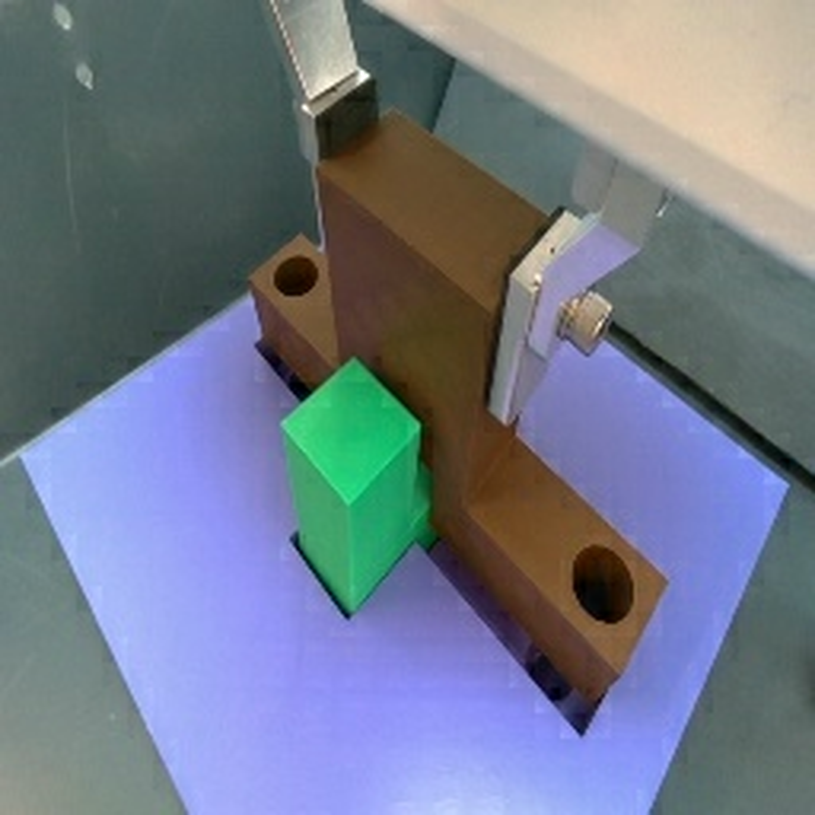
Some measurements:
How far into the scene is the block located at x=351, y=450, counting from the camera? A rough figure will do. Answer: Somewhere near 14cm.
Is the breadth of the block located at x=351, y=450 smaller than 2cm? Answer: no
